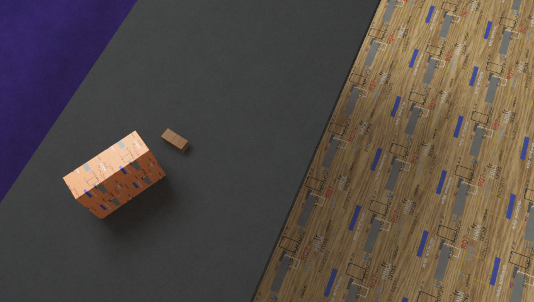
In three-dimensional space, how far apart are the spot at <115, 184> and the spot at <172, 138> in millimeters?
187 millimeters
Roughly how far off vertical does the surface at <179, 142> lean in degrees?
89°
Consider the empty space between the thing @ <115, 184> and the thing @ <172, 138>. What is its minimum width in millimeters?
47 millimeters
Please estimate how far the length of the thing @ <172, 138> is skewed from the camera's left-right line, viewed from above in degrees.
35°
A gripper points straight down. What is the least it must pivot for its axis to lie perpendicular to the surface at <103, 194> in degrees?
90°
